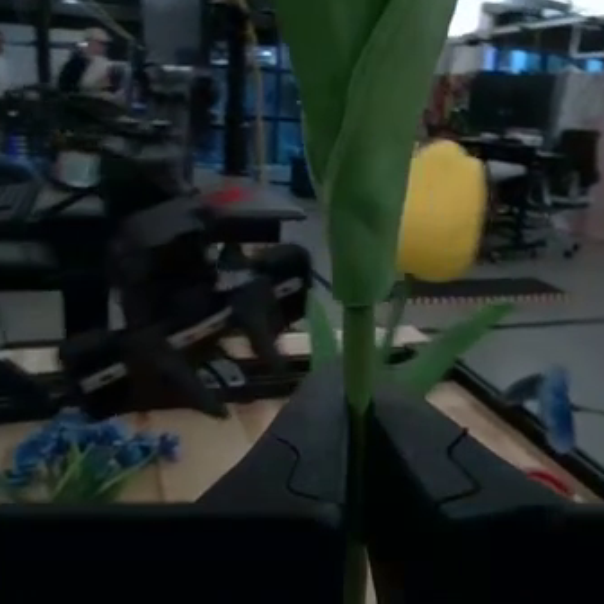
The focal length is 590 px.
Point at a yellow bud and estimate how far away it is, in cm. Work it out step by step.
Pixel: (446, 193)
Edge pixels: (433, 280), (455, 143)
Span in the image = √((455 − 433)² + (280 − 143)²) = 139 px
Physical span ≈ 4.6 cm
Depth = focal length × physical span / span in the image = 590 × 4.6 / 139 = 19.5 cm
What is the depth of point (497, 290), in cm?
383.0
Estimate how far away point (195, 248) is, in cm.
40.5
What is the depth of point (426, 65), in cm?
7.9
